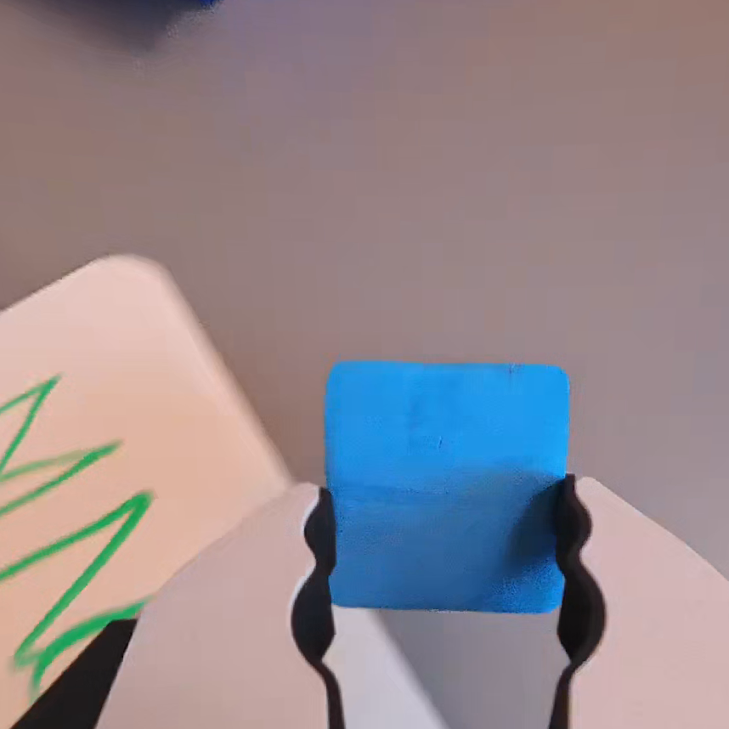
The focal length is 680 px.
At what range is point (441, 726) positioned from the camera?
0.178 m

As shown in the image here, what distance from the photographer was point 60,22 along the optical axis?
324 millimetres

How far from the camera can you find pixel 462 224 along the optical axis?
0.255 metres

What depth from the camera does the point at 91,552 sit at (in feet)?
0.720

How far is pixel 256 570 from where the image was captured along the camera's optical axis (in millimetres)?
100

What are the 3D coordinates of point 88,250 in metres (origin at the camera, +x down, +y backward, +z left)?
(-0.034, -0.273, 0.094)

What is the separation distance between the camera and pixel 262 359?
243 millimetres

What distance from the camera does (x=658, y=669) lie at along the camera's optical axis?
0.241 ft

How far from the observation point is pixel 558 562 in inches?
4.83

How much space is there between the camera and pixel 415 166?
269 mm

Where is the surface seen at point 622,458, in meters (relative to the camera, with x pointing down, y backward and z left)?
(0.031, -0.207, -0.082)
